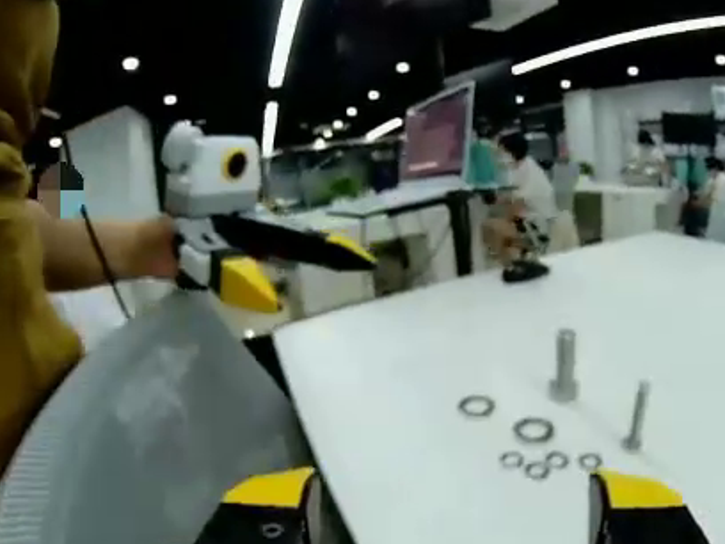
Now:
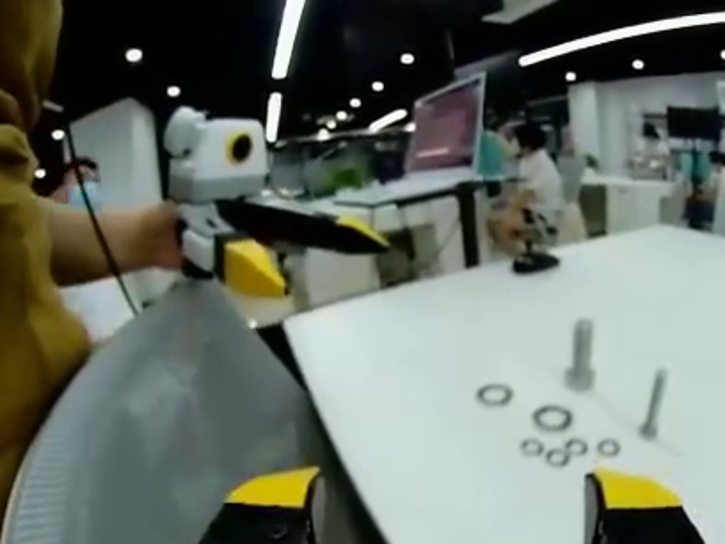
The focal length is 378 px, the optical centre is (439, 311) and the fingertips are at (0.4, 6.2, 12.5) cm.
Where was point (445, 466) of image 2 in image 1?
[424, 478]
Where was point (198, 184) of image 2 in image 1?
[194, 199]
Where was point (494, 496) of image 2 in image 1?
[472, 509]
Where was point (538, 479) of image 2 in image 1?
[519, 490]
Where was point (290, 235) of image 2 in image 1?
[283, 251]
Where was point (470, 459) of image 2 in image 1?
[449, 471]
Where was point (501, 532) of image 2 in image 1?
out of view
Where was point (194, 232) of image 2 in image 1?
[191, 246]
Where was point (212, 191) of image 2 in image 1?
[207, 206]
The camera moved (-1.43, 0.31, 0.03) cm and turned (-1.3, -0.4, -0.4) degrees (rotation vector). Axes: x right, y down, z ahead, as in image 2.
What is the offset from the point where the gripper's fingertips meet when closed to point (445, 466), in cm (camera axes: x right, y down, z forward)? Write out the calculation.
In image 1: (424, 478)
Lens distortion: too large to triangulate
Depth: about 27.0 cm
Right of the camera: about 0.4 cm
Down from the camera: about 11.8 cm
Offset = (right, down, depth) - fingertips = (0.4, 11.8, 27.0) - (0.4, 6.2, 12.5) = (0.0, 5.6, 14.5) cm
Would the fingertips close on that exact spot? no
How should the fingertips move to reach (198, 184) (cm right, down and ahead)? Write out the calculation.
In image 1: (194, 199)
Lens distortion: too large to triangulate
Depth: about 22.9 cm
Right of the camera: about -18.0 cm
Down from the camera: about -9.5 cm
Offset = (right, down, depth) - fingertips = (-18.0, -9.5, 22.9) - (0.4, 6.2, 12.5) = (-18.4, -15.7, 10.4) cm
Would the fingertips close on that exact spot? no
